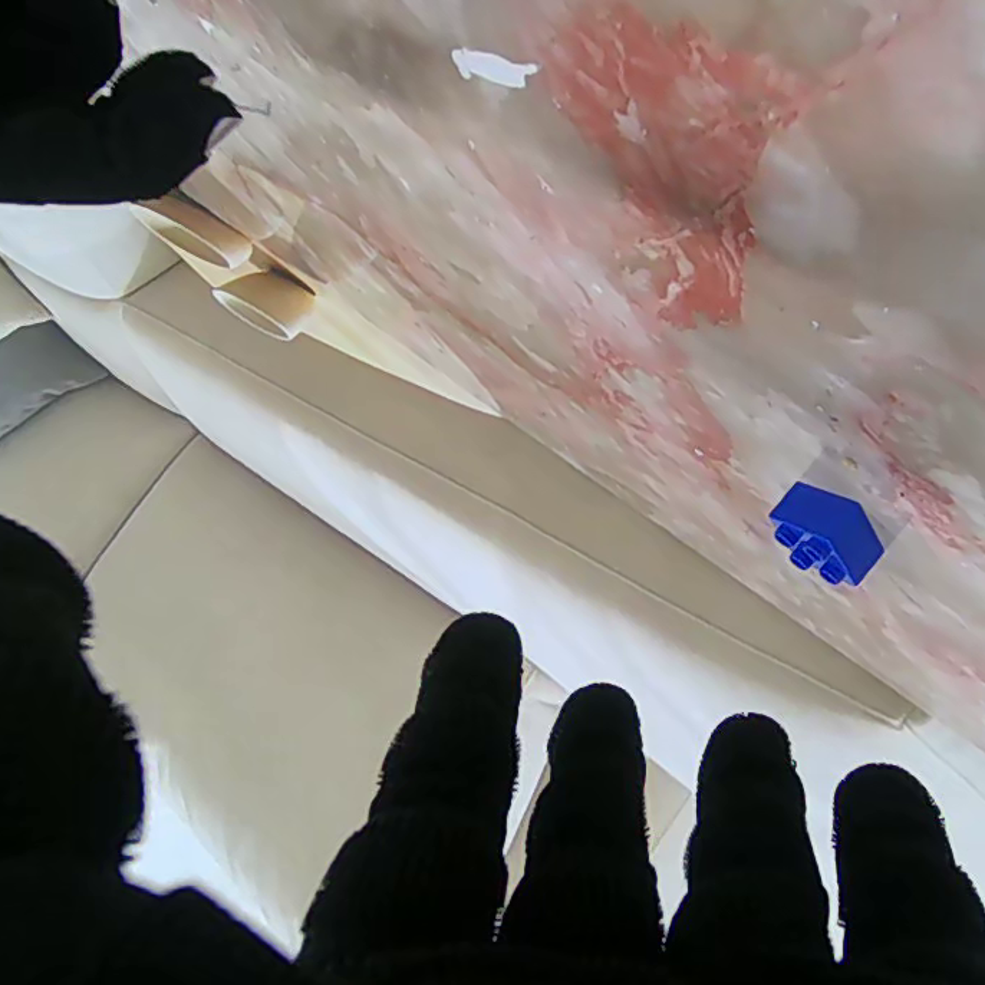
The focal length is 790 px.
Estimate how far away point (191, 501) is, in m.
0.622
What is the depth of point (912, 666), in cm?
37.6
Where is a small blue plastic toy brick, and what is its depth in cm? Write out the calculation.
Position in the image: (827, 536)
Endpoints: (783, 498), (869, 570)
Span in the image = sqrt((869 - 783)^2 + (570 - 498)^2) = 112 px
True span ≈ 4.2 cm
Distance from the camera = focal length * true span / span in the image = 790 * 4.2 / 112 = 29.6 cm
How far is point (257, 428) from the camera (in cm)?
59.6
